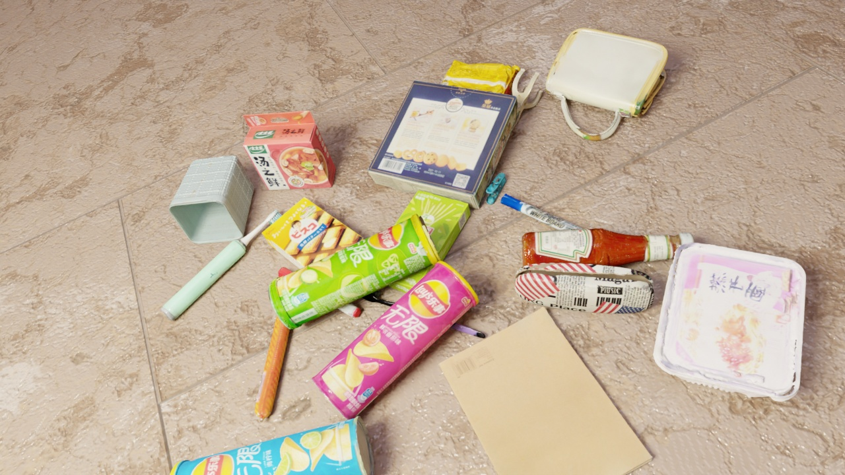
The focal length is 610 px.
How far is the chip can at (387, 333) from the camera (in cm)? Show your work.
Edges: (329, 401), (463, 277)
True span across the view ≈ 21.9 cm
Apparent span = sqrt((463 - 329)^2 + (401 - 277)^2) = 183 px
Depth = focal length * true span / apparent span = 610 * 21.9 / 183 = 73.0 cm
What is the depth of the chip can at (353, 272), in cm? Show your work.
Edges: (274, 310), (431, 237)
True span across the view ≈ 22.3 cm
Apparent span = sqrt((431 - 274)^2 + (310 - 237)^2) = 173 px
Depth = focal length * true span / apparent span = 610 * 22.3 / 173 = 78.6 cm
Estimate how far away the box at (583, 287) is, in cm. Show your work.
Edges: (515, 282), (653, 293)
True span across the view ≈ 16.8 cm
Apparent span = sqrt((653 - 515)^2 + (293 - 282)^2) = 138 px
Depth = focal length * true span / apparent span = 610 * 16.8 / 138 = 74.3 cm
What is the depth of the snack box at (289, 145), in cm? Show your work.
Edges: (246, 151), (328, 152)
True span across the view ≈ 12.8 cm
Apparent span = sqrt((328 - 246)^2 + (152 - 151)^2) = 82 px
Depth = focal length * true span / apparent span = 610 * 12.8 / 82 = 95.2 cm
